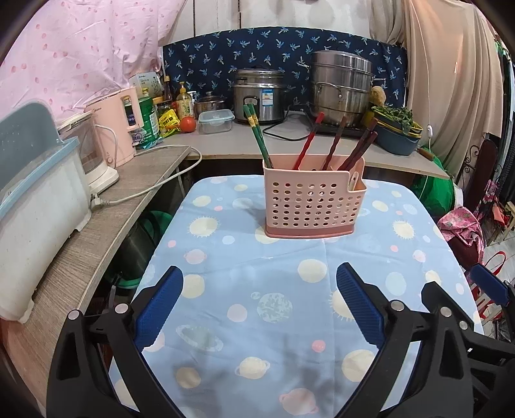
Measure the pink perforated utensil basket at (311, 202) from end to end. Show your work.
True span ≈ 15.9 cm
Opposite edges: (315, 154), (315, 238)
Apparent span = 238 - 154 = 84 px
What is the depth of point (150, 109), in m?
0.616
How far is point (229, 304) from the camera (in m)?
0.275
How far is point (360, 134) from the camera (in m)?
0.713
